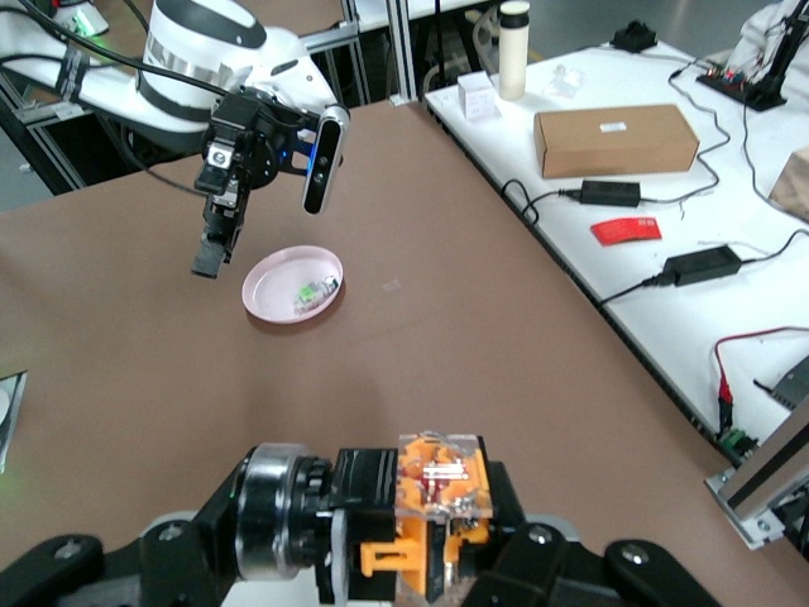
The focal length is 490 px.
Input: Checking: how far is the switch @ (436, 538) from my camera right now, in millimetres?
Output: The depth is 118 millimetres.
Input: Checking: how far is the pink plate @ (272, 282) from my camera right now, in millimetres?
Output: The depth is 896 millimetres.
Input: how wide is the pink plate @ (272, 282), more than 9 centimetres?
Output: yes
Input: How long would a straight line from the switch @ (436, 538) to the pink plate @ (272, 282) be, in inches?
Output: About 32.5 inches apart.
